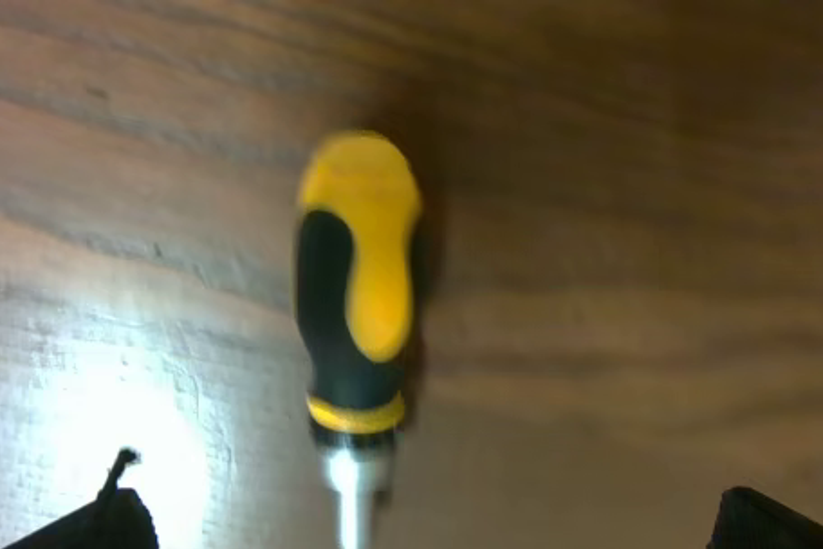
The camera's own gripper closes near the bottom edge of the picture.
Looking through the camera, the screwdriver located at (358, 201) is about 123mm away.
In the gripper frame, the vertical correction needed to align with the screwdriver located at (358, 201) is 43mm up.
